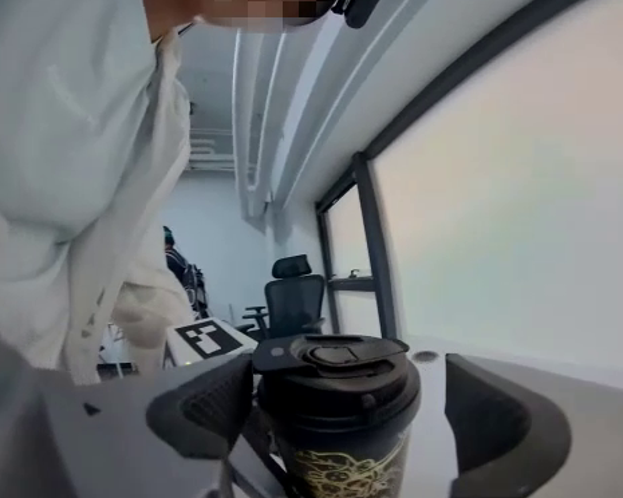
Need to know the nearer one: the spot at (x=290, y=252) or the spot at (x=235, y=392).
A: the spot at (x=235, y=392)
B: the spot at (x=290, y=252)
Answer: A
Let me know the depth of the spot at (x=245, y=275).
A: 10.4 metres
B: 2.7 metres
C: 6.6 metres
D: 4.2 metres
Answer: B
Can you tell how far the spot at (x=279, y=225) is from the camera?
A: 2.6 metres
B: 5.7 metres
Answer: A
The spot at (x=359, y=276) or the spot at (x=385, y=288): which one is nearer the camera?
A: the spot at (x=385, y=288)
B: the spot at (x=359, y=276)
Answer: A
